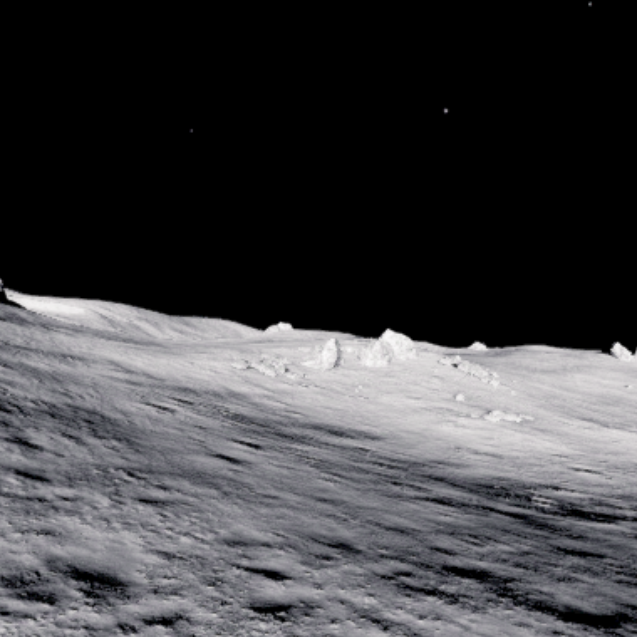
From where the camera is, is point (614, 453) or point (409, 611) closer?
point (409, 611)

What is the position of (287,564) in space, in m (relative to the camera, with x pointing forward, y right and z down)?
(8.82, -0.41, 3.89)

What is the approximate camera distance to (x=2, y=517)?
8910 millimetres

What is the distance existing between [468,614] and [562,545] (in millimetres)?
5999

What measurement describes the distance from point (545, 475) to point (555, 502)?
5.11m

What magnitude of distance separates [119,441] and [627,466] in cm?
2520

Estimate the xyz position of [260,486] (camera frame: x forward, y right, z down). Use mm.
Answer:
(13162, -1251, 3982)

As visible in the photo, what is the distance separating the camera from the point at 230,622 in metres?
6.87

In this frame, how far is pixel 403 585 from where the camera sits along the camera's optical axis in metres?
8.68

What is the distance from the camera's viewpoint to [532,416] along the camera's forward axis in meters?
36.5

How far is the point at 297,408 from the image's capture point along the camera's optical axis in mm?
30632

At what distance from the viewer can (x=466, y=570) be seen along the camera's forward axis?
9860 millimetres

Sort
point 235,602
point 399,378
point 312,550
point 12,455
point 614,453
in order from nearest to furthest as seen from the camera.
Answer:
point 235,602 < point 312,550 < point 12,455 < point 614,453 < point 399,378

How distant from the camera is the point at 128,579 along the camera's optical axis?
7621 mm

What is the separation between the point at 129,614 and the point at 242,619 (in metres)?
1.30

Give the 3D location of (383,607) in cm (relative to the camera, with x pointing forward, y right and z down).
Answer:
(780, 98, 414)

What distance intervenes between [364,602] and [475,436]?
23947mm

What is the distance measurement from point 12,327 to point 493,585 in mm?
35220

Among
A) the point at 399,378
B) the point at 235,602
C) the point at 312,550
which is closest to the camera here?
the point at 235,602

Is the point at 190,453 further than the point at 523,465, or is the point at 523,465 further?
the point at 523,465

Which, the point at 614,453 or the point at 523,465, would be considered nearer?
the point at 523,465

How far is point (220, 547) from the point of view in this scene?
9101mm

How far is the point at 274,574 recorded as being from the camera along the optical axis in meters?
8.39
